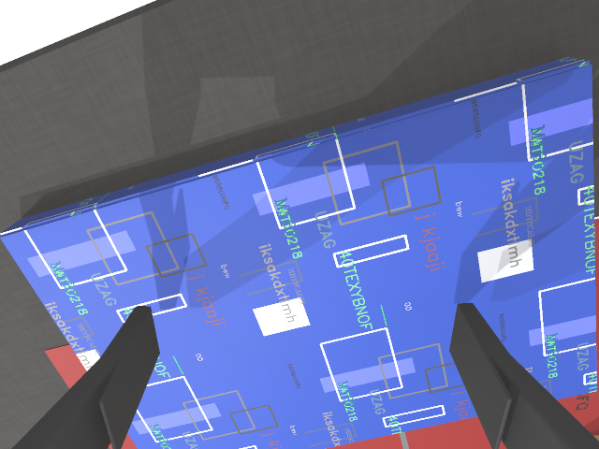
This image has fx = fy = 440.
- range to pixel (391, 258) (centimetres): 14.4
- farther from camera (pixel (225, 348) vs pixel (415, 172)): pixel (225, 348)
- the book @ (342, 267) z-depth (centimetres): 14.5
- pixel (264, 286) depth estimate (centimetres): 14.8
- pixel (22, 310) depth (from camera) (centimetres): 16.7
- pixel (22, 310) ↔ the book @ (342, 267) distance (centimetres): 12.2
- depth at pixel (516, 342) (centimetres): 15.9
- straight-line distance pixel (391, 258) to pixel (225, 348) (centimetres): 6.8
